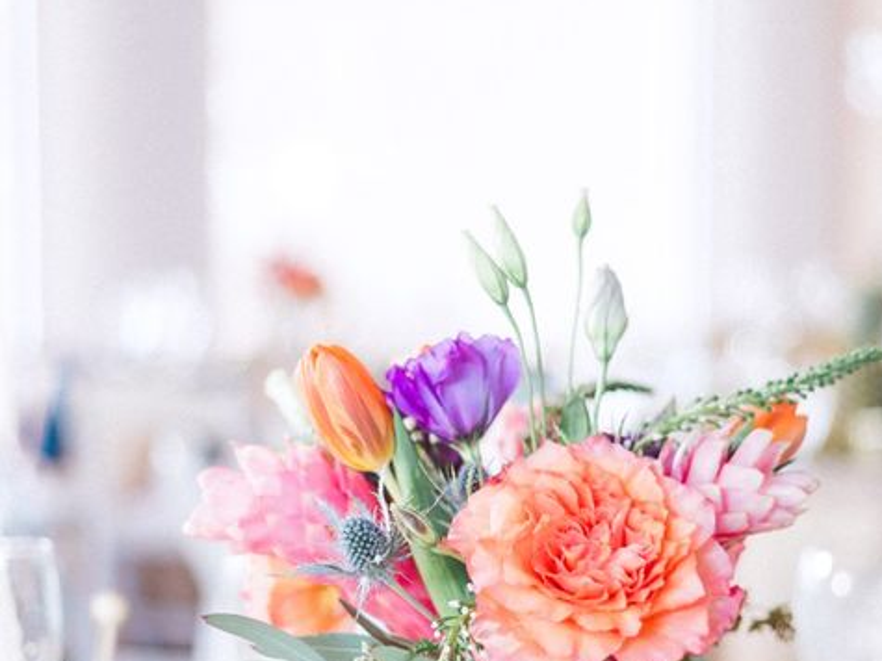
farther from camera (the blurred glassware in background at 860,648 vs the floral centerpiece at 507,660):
The blurred glassware in background
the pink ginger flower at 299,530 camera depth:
1.4 m
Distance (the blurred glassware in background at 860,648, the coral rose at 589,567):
0.5 m
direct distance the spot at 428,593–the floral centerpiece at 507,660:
0.1 m
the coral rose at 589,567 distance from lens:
1.3 m
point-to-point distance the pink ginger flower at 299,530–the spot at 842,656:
0.5 m
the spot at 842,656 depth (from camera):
1.8 m
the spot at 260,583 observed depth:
1.4 m
